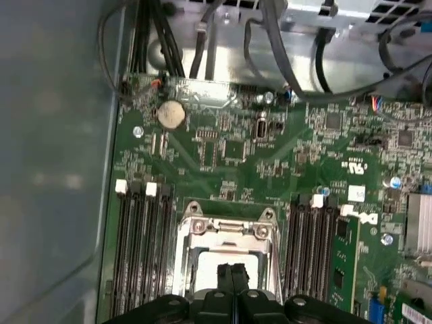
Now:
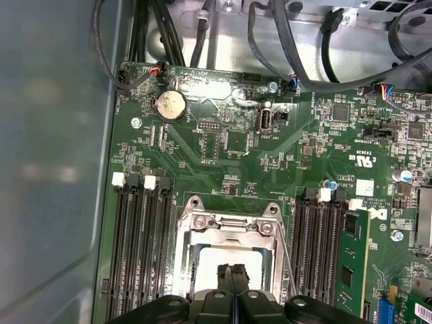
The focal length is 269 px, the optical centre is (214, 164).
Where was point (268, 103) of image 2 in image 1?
[264, 113]
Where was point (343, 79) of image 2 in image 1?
[336, 89]
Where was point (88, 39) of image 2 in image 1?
[93, 55]
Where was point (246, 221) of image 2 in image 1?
[242, 225]
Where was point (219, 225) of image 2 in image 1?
[216, 230]
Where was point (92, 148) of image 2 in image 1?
[96, 157]
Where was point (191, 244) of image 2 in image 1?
[190, 247]
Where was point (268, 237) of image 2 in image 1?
[263, 241]
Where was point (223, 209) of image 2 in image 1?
[221, 214]
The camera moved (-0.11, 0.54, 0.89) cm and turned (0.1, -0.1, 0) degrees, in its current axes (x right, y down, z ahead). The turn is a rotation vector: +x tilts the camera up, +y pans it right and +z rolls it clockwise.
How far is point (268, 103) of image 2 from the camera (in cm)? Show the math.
Same point in image 1: (264, 113)
Lens distortion: small
With the camera's turn undone = (264, 113) rotated by (-0.1, 0.1, 0) degrees = (264, 113)
Disparity in y = 113 - 103 = 10 px
Pixels from centre = 113 - 164 = -51 px
Depth = (focal length × move down - pixels from centre × move ahead) / disparity = (269 × 0.54 - (-51) × 0.89) / 10 = (145.26 - (-45.39)) / 10 = 190.65 / 10 = 19.1 cm
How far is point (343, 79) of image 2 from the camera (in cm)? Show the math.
Same point in image 1: (336, 89)
Lens distortion: small
With the camera's turn undone = (336, 89) rotated by (-0.1, 0.1, 0) degrees = (337, 89)
Disparity in y = 89 - 79 = 10 px
Pixels from centre = 89 - 164 = -75 px
Depth = (focal length × move down - pixels from centre × move ahead) / disparity = (269 × 0.54 - (-75) × 0.89) / 10 = (145.26 - (-66.75)) / 10 = 212.01 / 10 = 21.2 cm
